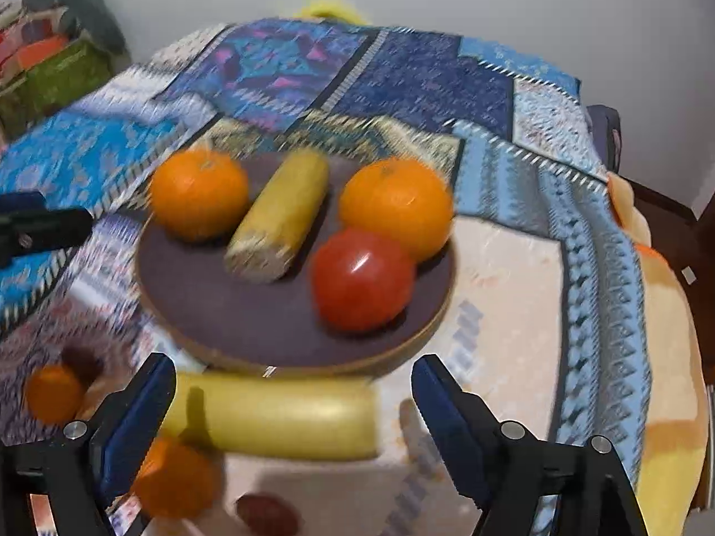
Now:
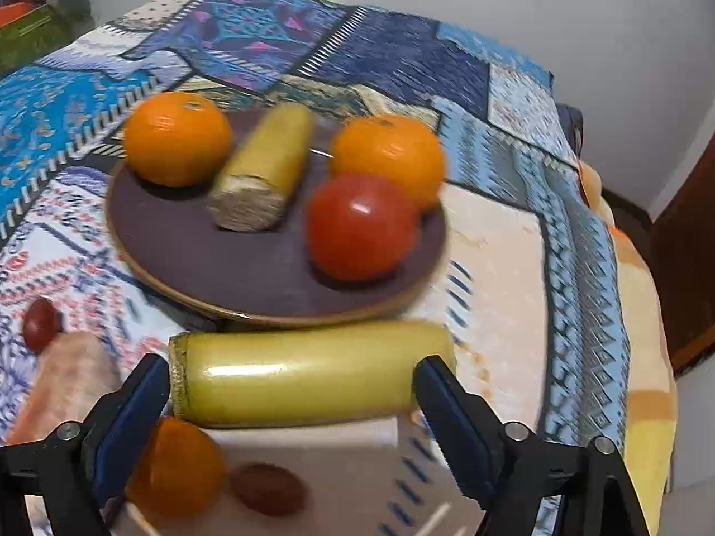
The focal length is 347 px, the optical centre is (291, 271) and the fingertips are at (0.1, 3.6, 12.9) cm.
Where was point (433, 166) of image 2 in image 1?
[438, 210]
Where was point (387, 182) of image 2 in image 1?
[384, 236]
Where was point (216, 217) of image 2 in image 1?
[233, 270]
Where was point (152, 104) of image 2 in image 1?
[173, 162]
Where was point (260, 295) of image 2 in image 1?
[269, 345]
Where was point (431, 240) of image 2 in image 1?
[439, 283]
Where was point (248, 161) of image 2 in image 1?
[260, 216]
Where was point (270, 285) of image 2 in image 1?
[279, 335]
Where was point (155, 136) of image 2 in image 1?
[175, 196]
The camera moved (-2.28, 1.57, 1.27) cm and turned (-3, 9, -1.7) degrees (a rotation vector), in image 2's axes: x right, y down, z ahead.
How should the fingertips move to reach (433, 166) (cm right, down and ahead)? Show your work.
Same point in image 1: (438, 210)
Lens distortion: large, but it has little effect on this depth
Without the rotation = (438, 210) rotated by (3, -9, 1.7) degrees = (380, 198)
Parallax in x = 380 - 433 = -53 px
Pixels from centre = 380 - 291 = 89 px
Depth = (focal length * move right - pixels from centre * move ahead) / parallax = (347 * (-2.28) - 89 * 1.27) / (-53) = (-791.16 - 113.03) / (-53) = -904.19 / (-53) = 17.1 cm
Right of the camera ~ 7.7 cm
Down from the camera ~ -5.7 cm
From the fingertips = (right, down, depth) - fingertips = (7.7, -5.7, 17.1) - (0.1, 3.6, 12.9) = (7.6, -9.3, 4.2) cm
Between the fingers? no
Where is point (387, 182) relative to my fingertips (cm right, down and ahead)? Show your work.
Same point in image 1: (384, 236)
Lens distortion: small
Without the rotation = (384, 236) rotated by (3, -9, 1.7) degrees = (329, 221)
Parallax in x = 329 - 387 = -58 px
Pixels from centre = 329 - 291 = 38 px
Depth = (focal length * move right - pixels from centre * move ahead) / parallax = (347 * (-2.28) - 38 * 1.27) / (-58) = (-791.16 - 48.26) / (-58) = -839.42 / (-58) = 14.5 cm
Right of the camera ~ 4.2 cm
Down from the camera ~ -3.9 cm
From the fingertips = (right, down, depth) - fingertips = (4.2, -3.9, 14.5) - (0.1, 3.6, 12.9) = (4.1, -7.5, 1.6) cm
Between the fingers? no
